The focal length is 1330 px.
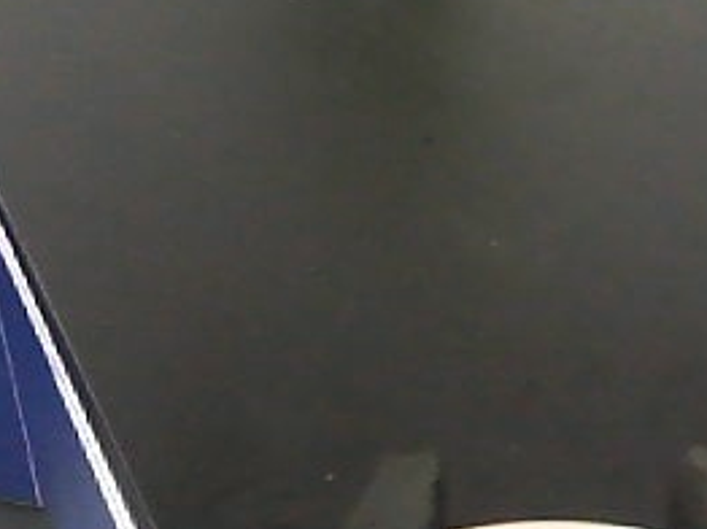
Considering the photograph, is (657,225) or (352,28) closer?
(657,225)

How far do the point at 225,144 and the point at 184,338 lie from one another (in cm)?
19.7

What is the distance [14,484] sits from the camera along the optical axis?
1.503m

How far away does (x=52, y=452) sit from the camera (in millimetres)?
1333

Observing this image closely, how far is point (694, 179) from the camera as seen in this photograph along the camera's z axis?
696 millimetres

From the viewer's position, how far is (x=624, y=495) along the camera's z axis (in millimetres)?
488

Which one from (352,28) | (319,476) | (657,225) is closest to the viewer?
(319,476)

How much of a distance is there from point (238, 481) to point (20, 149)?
0.340 metres

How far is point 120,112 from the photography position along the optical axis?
825 mm

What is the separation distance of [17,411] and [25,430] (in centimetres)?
2.4

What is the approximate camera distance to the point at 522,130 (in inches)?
30.03

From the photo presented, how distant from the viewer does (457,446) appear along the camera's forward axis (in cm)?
52.2

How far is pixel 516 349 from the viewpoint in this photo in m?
0.574

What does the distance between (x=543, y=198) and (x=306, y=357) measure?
17.5cm

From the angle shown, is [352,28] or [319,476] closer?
[319,476]

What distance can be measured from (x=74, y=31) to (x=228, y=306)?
39.2cm

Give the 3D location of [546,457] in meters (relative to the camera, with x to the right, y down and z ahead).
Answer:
(0.074, 0.074, 0.510)

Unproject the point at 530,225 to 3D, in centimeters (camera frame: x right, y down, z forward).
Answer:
(8.8, -2.0, 66.4)

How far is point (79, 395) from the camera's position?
0.592 metres

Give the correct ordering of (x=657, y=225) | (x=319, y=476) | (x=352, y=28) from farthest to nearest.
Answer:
(x=352, y=28) → (x=657, y=225) → (x=319, y=476)

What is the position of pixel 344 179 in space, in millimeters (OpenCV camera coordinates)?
(-5, -46, 725)

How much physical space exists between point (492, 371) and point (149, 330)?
15.6cm
